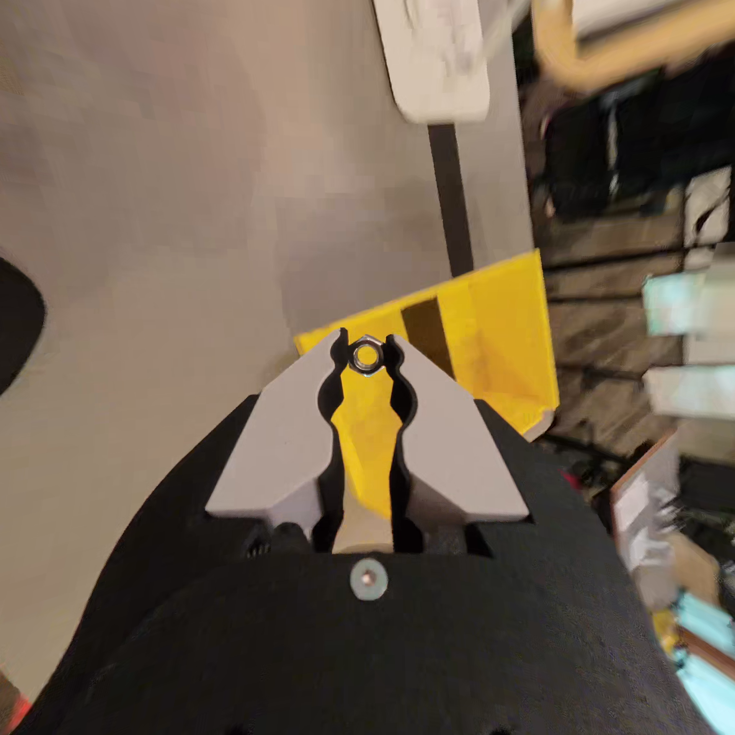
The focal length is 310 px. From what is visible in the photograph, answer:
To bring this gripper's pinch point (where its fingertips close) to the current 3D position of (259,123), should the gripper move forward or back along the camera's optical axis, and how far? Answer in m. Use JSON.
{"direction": "forward", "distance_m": 0.150}

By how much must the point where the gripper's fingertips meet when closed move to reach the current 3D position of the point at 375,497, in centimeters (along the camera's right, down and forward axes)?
(0.9, 16.1, 19.5)

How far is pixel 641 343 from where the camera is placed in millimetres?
3181

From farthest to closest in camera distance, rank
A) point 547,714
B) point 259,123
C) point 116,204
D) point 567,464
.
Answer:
point 567,464
point 259,123
point 116,204
point 547,714

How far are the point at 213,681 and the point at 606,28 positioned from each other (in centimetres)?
42.4

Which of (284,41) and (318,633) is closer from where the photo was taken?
(318,633)

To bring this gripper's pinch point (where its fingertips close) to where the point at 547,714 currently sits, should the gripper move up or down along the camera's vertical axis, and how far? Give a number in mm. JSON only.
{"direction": "down", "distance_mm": 57}

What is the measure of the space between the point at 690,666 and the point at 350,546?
589.7cm

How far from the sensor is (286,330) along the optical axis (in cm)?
33.9

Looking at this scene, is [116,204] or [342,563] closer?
[342,563]

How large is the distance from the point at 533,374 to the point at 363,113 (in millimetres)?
390

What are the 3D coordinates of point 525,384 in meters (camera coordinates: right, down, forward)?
(0.228, 0.025, 0.446)

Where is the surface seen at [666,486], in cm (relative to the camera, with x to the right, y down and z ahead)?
(195.2, 77.6, 201.4)

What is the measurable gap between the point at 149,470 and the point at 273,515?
0.304 m

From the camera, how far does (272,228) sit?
0.319 m

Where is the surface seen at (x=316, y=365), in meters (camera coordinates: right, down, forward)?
(-0.018, -0.001, 0.108)

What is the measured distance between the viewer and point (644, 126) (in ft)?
4.691

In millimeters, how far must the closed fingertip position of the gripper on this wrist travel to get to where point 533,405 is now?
371

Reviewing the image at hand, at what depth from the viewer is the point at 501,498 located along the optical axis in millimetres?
67

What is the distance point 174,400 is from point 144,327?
72 mm

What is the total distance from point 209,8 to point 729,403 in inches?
68.79

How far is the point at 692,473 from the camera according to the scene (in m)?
2.112

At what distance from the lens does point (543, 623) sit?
0.045 m

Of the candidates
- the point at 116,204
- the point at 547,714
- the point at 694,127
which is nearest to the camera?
the point at 547,714

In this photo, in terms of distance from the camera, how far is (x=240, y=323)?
0.316m

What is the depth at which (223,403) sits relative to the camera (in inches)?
12.48

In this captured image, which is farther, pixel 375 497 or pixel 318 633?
pixel 375 497
